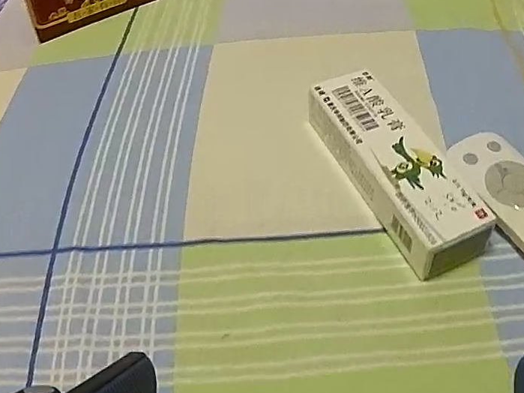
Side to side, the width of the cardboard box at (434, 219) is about 45 mm.
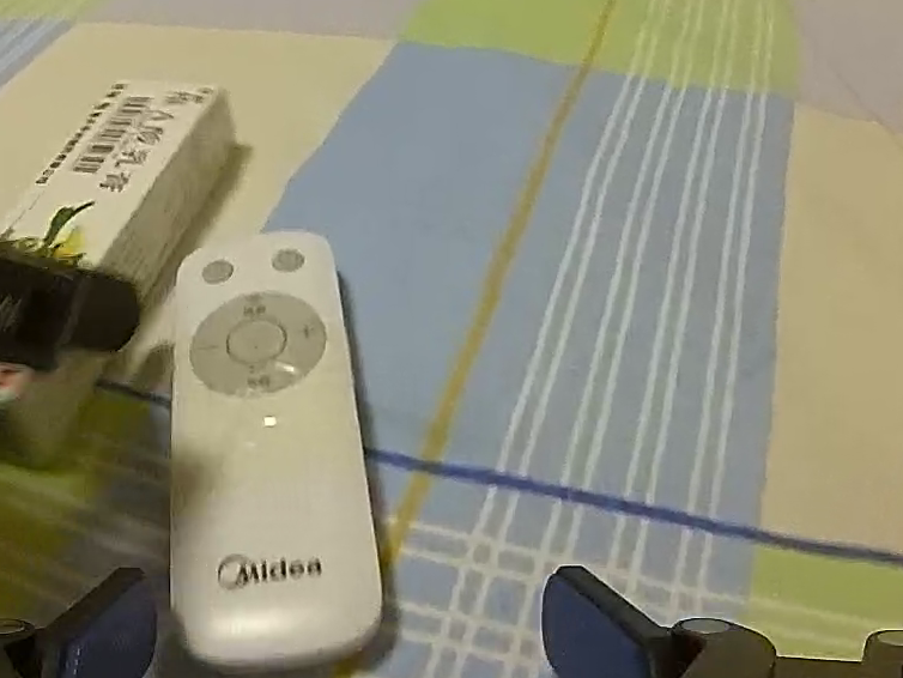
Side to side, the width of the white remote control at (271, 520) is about 40 mm.
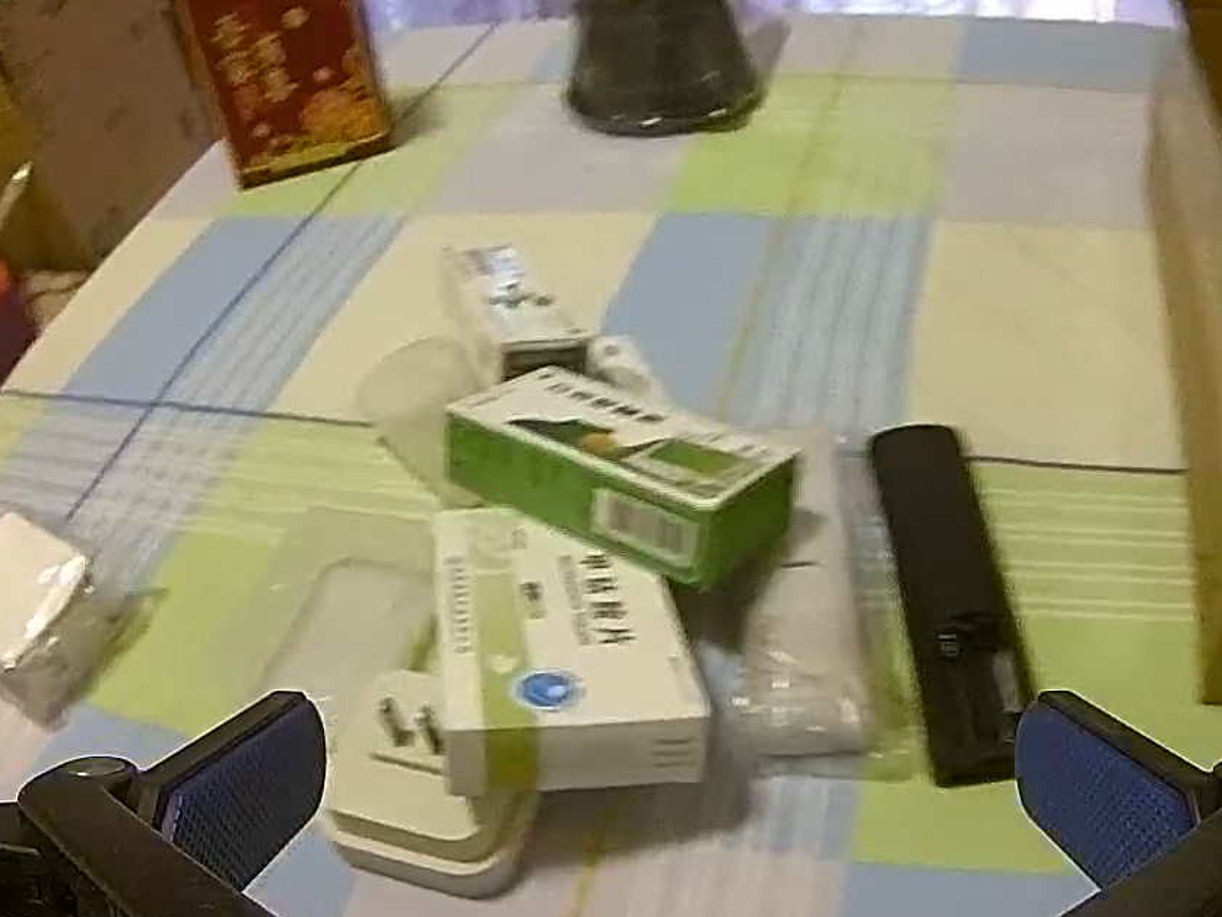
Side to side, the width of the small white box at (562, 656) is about 71 mm.
